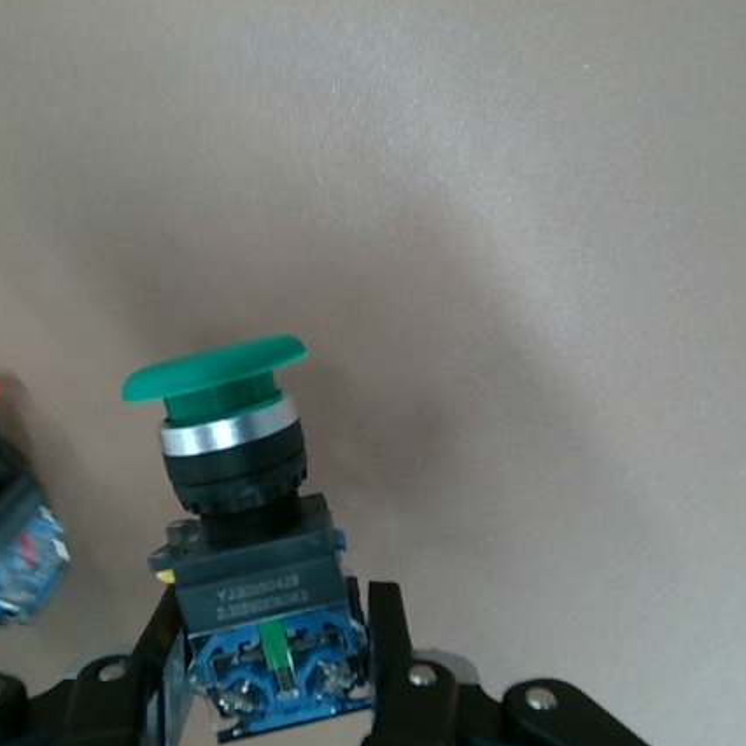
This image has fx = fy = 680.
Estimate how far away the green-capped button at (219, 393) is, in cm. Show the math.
Actual size ≈ 1.4 cm
Edges: (209, 351), (225, 417)
Size in the image = sqrt((225 - 209)^2 + (417 - 351)^2) = 68 px
Depth = focal length * actual size / size in the image = 680 * 1.4 / 68 = 14.0 cm
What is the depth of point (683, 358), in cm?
21.2
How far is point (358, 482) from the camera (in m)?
0.23
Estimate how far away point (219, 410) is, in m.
0.14
